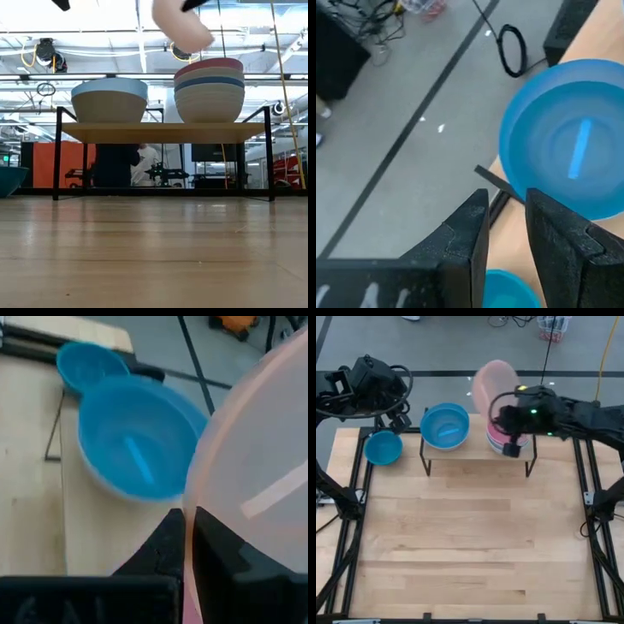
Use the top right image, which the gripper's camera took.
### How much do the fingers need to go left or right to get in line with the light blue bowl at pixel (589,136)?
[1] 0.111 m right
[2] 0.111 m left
1

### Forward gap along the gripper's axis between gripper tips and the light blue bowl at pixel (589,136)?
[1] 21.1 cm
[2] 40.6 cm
1

